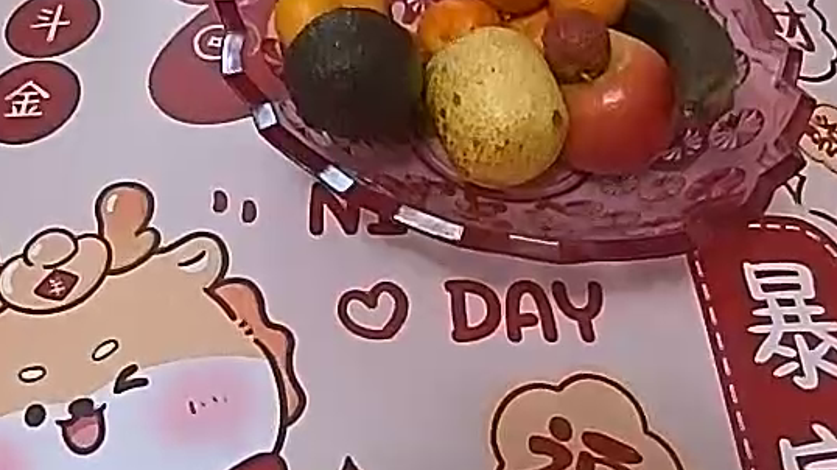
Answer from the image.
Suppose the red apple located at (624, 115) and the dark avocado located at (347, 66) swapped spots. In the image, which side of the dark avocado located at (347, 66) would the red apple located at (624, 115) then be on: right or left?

left

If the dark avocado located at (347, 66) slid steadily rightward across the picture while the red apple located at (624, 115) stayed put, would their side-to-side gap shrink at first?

yes

